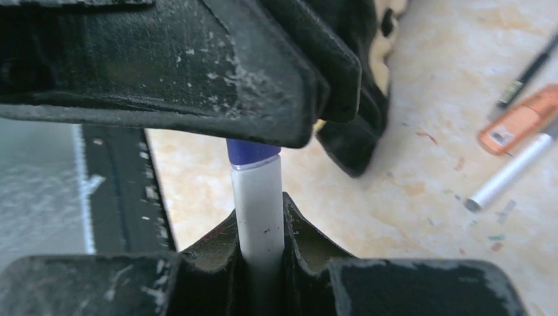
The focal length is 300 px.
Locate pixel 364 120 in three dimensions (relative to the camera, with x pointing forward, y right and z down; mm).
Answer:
(287, 83, -36)

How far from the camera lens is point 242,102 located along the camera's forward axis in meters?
0.05

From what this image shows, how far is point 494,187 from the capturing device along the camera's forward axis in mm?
264

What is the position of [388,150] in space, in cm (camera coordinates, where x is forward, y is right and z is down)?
(31.3, 11.6, -0.8)

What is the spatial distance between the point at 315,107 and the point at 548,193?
1.019 feet

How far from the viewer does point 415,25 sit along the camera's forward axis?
346 millimetres

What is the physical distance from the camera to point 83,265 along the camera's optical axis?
0.03 m

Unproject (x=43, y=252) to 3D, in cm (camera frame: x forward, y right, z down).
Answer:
(43.7, -35.6, 14.3)

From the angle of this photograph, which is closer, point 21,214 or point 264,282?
point 264,282

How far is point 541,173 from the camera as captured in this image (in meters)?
0.26

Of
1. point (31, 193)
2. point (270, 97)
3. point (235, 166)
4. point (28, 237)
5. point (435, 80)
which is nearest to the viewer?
point (270, 97)

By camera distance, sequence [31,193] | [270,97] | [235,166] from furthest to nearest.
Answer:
[31,193]
[235,166]
[270,97]

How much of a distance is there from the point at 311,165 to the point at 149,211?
0.23 m

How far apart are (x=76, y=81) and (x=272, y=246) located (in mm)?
66

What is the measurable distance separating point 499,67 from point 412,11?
0.12m

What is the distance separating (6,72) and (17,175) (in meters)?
0.61

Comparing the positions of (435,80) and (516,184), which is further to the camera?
(435,80)

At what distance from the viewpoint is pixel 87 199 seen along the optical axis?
1.440ft

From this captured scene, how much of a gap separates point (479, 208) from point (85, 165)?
1.745 ft

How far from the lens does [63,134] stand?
20.10 inches

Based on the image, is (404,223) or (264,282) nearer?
(264,282)

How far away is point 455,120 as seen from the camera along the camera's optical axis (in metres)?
0.30

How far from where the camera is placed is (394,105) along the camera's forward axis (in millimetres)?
326
